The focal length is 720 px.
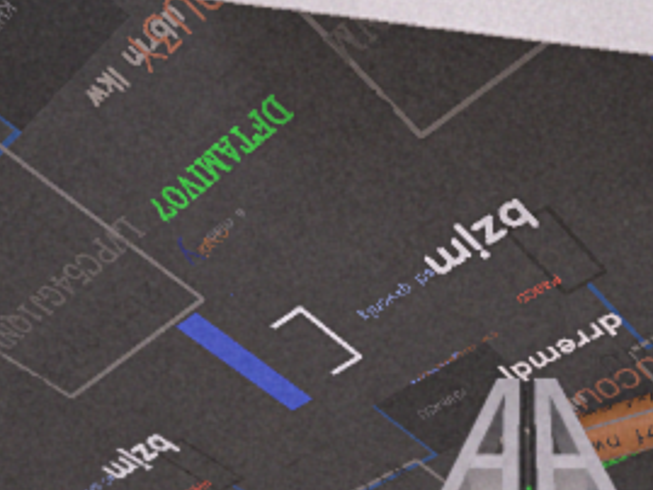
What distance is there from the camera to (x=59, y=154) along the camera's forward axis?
9.33 inches

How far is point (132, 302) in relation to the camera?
268 mm

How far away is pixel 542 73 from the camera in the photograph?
184mm

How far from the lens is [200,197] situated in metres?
0.23

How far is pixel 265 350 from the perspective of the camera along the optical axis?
0.27 m

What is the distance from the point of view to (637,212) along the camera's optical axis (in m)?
0.20

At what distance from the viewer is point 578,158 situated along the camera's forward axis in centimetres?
19.6

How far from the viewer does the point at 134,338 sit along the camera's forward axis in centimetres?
27.9

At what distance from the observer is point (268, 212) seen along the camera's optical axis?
23.2cm

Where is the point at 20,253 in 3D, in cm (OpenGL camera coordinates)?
(-9.5, -0.3, -26.5)
